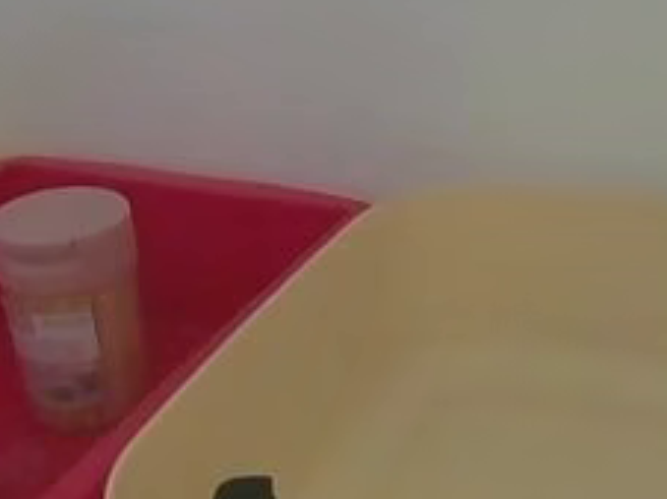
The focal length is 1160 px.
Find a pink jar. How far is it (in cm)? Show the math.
Location: (60, 240)
Edge pixels: (55, 189), (89, 428)
Size in the image = √((89 - 55)² + (428 - 189)²) = 241 px
True size ≈ 8.9 cm
Distance = focal length × true size / size in the image = 1160 × 8.9 / 241 = 42.8 cm
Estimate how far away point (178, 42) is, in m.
0.487
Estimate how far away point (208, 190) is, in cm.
47.4
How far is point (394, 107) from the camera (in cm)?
46.8
